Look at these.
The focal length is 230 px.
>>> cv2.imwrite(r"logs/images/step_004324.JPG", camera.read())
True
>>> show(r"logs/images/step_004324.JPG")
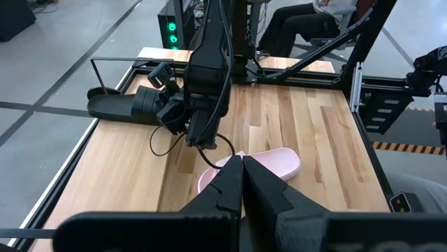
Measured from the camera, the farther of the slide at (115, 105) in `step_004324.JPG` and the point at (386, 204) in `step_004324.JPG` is the slide at (115, 105) in `step_004324.JPG`.
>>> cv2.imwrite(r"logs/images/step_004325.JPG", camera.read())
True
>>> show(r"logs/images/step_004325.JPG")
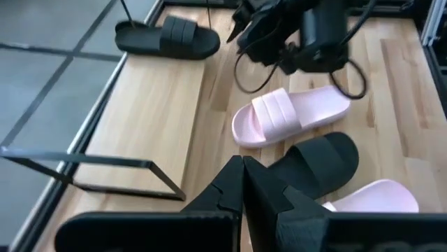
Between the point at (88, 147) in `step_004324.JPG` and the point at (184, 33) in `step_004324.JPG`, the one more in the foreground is the point at (88, 147) in `step_004324.JPG`.
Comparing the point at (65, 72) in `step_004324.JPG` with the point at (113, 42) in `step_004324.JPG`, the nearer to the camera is the point at (65, 72) in `step_004324.JPG`.
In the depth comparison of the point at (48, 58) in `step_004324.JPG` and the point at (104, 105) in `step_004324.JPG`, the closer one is the point at (104, 105) in `step_004324.JPG`.
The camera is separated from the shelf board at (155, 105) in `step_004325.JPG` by 0.48 m.
